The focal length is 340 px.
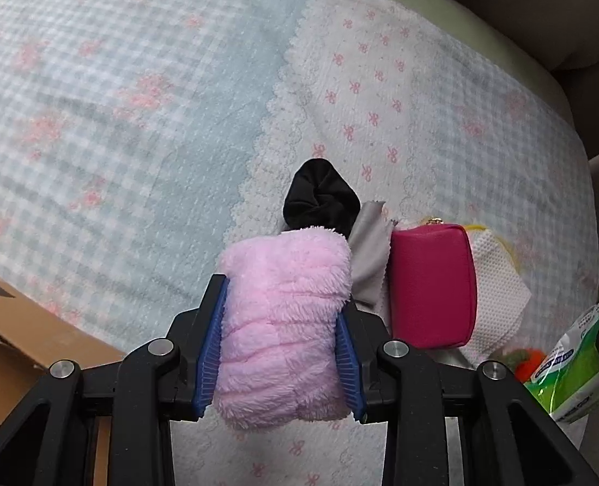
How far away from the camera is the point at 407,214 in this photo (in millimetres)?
303

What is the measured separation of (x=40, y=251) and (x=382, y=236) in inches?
11.14

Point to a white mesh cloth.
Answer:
(497,271)

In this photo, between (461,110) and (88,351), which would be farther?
(461,110)

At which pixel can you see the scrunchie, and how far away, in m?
(323, 200), 0.252 m

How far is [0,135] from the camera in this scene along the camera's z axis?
21.7cm

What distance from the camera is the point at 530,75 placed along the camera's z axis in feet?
1.390

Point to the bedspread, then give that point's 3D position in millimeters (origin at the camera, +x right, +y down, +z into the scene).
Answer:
(89, 97), at (-196, -131, 246)

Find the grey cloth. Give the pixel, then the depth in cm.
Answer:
(369, 244), 25.9 cm

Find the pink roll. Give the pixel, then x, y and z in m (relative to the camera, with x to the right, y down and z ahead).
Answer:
(282, 331), at (-0.005, 0.027, 0.099)

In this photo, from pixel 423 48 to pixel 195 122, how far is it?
29.6 cm

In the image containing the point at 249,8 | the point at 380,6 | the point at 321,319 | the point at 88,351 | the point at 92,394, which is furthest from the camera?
the point at 380,6

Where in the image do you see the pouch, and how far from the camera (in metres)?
(432, 287), 0.248 metres

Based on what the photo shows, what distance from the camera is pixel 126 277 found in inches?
9.29

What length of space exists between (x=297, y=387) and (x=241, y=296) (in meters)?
0.035

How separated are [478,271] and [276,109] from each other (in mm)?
244

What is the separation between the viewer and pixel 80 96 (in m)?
0.244

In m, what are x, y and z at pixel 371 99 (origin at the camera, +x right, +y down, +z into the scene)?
(0.075, -0.144, 0.315)

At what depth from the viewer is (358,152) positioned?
29.9 cm

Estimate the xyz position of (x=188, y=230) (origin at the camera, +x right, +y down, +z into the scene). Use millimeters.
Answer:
(-87, -9, 255)

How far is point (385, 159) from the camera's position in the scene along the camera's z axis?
1.004ft

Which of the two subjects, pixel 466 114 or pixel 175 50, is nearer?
pixel 175 50

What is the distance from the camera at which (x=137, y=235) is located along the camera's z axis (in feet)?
0.799
